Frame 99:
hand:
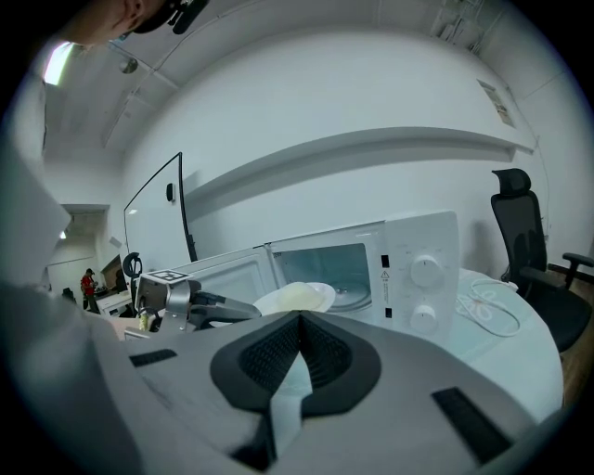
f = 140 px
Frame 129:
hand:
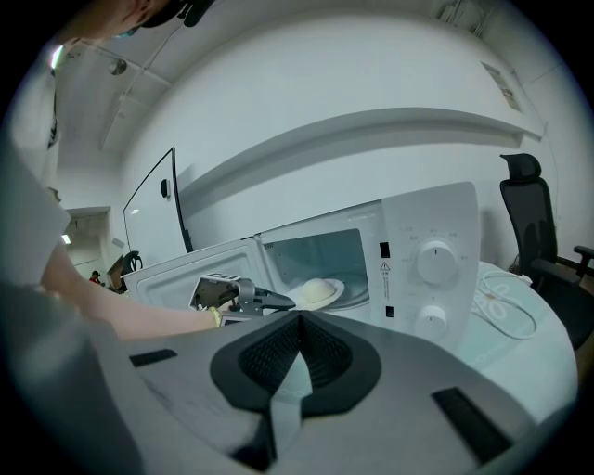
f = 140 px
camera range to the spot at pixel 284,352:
7.9 cm.
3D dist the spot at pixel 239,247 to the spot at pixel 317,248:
32.0 cm.
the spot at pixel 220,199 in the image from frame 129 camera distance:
92.1 cm.
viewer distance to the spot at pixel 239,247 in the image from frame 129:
35.7 cm.
